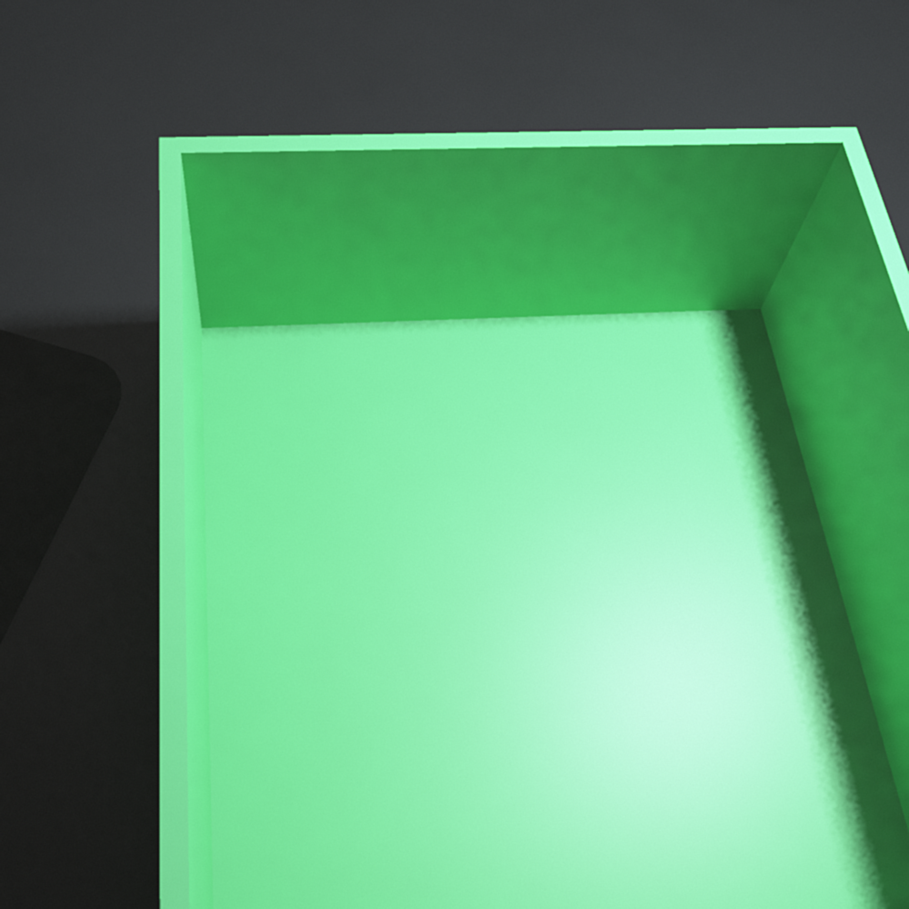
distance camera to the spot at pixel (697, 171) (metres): 0.41
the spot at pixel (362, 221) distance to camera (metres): 0.41
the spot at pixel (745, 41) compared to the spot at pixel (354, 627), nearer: spot at pixel (354, 627)
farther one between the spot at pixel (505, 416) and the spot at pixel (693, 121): spot at pixel (693, 121)
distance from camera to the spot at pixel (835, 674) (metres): 0.41
